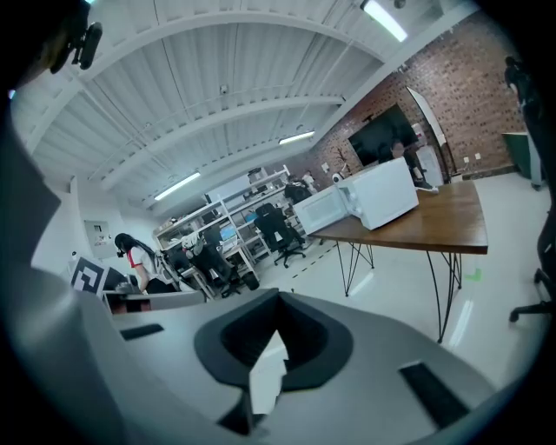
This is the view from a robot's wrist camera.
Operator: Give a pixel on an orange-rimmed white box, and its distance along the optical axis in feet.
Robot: Not in frame.
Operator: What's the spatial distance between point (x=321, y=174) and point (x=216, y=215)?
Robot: 12.6 ft.
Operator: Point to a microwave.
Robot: (x=387, y=195)
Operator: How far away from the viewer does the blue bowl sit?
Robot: Not found.
